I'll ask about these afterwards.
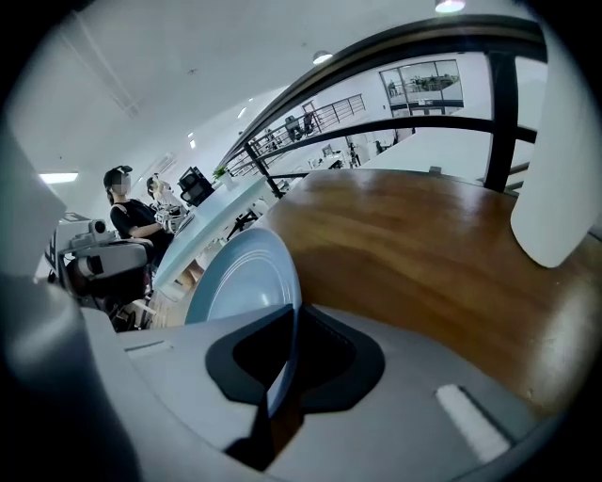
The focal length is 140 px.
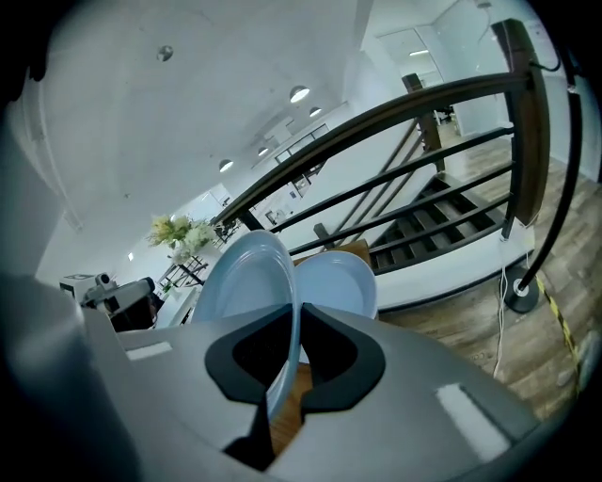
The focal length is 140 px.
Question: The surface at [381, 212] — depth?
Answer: Approximately 76.9 inches

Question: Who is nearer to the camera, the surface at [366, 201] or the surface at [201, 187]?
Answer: The surface at [366, 201]

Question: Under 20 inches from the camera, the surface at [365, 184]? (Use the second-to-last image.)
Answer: Yes

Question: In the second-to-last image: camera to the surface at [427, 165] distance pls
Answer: Approximately 51.0 inches

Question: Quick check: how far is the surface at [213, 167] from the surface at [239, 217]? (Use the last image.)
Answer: Approximately 217.6 inches

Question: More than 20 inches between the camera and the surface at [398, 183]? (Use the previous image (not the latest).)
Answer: No

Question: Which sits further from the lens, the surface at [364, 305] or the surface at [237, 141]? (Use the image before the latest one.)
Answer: The surface at [237, 141]

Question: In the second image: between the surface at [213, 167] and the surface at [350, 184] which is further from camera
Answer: The surface at [213, 167]

